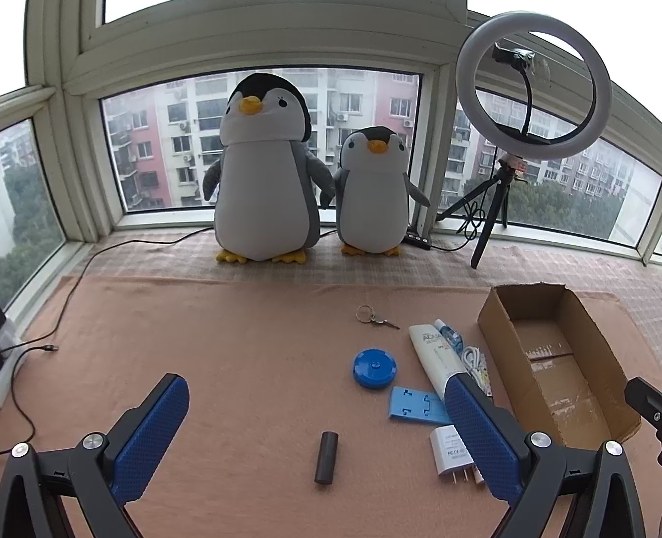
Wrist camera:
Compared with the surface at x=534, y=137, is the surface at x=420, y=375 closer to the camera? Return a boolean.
True
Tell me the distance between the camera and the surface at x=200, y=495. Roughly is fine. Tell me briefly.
Depth: 20 centimetres.
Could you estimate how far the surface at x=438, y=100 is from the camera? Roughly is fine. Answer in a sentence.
It's 43 centimetres away.
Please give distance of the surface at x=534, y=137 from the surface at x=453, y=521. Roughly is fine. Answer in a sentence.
That's roughly 53 centimetres.
